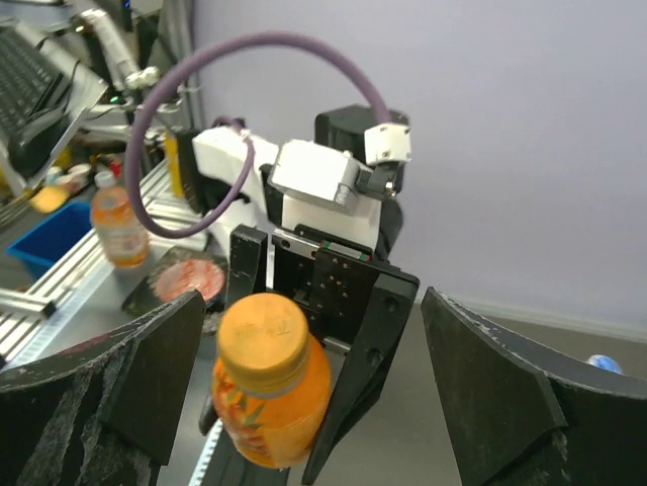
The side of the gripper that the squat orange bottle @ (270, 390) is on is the left.
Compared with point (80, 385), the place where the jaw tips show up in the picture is higher.
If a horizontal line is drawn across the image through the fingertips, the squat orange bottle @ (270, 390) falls below it.
